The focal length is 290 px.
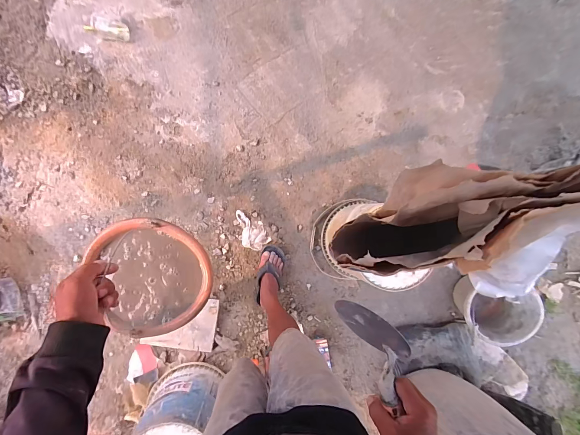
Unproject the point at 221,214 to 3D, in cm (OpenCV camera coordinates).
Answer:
(-27.7, -1.1, 115.9)

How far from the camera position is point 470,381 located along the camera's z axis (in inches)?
43.68

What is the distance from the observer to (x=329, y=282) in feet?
3.863

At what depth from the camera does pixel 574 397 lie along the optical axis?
1224mm

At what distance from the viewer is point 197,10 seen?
1259mm

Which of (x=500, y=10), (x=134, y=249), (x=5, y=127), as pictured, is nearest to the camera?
(x=134, y=249)

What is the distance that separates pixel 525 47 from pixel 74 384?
191.6 cm

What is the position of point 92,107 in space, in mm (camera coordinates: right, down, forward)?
(-824, -459, 1219)

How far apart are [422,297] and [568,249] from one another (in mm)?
661

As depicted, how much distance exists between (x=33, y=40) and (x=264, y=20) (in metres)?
0.966

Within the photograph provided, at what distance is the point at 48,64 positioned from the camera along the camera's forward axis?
122.2 cm

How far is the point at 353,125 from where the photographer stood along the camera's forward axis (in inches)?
49.29

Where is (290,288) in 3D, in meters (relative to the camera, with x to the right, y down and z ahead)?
(0.001, 0.294, 1.165)

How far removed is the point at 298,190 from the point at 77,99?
0.995m

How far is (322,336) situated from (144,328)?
2.505 ft

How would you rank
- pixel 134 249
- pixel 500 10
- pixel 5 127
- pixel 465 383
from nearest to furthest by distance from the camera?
pixel 134 249 → pixel 465 383 → pixel 5 127 → pixel 500 10

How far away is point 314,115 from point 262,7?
1.753 ft

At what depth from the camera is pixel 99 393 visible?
102.6 cm

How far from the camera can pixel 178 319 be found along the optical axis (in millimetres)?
600

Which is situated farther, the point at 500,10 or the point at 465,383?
the point at 500,10

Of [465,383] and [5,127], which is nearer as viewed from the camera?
[465,383]

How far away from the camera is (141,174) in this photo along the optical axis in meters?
1.173

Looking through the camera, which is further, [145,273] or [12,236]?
[12,236]
